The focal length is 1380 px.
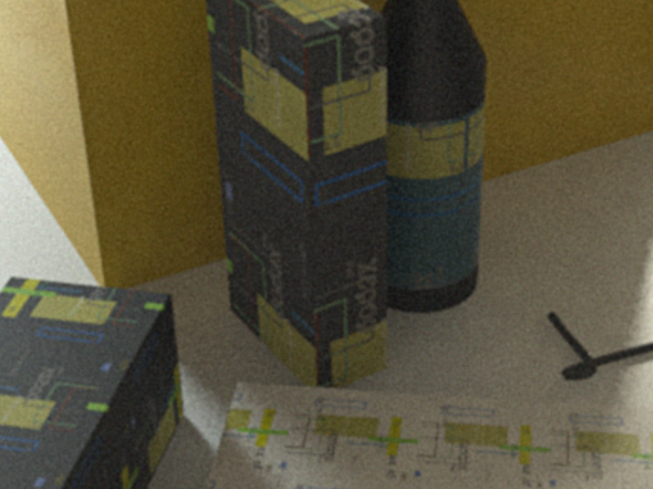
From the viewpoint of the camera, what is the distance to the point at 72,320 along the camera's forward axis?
1.952 feet

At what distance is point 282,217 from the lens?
622 mm

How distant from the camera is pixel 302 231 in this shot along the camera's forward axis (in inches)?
23.94

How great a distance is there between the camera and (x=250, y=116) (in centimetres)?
61.7

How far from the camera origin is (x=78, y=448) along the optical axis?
1.729ft

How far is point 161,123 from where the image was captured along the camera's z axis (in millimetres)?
692

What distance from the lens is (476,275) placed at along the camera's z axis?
2.358 ft

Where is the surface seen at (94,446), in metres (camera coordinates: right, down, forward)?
(-0.089, 0.077, 0.536)

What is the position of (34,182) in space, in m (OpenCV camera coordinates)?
(-0.170, -0.036, 0.815)

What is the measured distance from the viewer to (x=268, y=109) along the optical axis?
598 mm

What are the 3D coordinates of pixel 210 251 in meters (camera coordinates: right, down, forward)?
(-0.062, 0.004, 0.746)

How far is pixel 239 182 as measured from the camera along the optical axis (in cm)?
65.1
